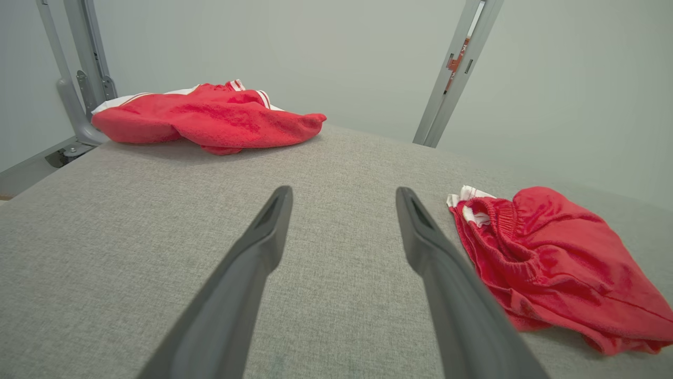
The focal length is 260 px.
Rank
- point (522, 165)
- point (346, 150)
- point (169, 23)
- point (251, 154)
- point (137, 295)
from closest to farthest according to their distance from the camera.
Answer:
point (137, 295), point (251, 154), point (346, 150), point (169, 23), point (522, 165)

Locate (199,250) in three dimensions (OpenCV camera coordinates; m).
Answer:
(-0.110, 0.057, 0.207)

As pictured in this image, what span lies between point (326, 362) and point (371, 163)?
0.245 meters

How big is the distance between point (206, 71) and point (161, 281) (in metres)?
0.719

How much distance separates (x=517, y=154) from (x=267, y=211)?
0.883 m

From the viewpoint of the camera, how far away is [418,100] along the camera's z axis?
0.712 meters

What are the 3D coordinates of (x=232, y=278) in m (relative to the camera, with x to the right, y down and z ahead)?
(-0.027, 0.025, 0.066)

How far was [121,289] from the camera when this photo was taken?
17.4 centimetres

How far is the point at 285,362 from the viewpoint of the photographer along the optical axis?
0.160 meters

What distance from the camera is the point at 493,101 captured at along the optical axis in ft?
2.255

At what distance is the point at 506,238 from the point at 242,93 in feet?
1.165

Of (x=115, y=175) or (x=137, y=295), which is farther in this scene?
(x=115, y=175)

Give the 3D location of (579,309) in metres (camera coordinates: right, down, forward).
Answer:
(0.188, 0.099, 0.189)

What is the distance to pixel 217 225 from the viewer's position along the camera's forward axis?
22.9 centimetres

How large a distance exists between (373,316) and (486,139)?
0.730 metres

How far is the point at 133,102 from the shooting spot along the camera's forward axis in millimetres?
333

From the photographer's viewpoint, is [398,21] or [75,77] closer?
[398,21]

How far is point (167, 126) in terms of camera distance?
26.3cm

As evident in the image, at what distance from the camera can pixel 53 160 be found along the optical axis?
0.706 m

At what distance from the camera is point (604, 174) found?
757 millimetres

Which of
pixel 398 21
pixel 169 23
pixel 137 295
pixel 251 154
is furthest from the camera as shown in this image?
pixel 169 23

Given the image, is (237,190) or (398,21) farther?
(398,21)

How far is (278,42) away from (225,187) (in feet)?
1.802
